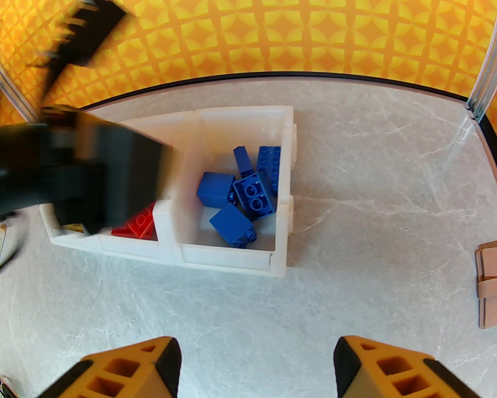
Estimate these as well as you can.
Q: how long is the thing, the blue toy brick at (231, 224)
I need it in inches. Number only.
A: 1.9
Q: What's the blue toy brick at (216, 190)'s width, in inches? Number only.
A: 1.7
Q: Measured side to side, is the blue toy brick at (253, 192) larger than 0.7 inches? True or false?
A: True.
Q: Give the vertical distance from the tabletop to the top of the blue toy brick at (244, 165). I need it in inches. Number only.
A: 1.5
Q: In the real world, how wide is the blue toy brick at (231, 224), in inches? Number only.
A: 1.3
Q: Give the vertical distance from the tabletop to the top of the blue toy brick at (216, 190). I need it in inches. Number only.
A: 1.4
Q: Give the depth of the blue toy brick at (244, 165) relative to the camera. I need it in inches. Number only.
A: 11.9
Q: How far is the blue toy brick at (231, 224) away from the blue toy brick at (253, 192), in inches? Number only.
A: 1.8
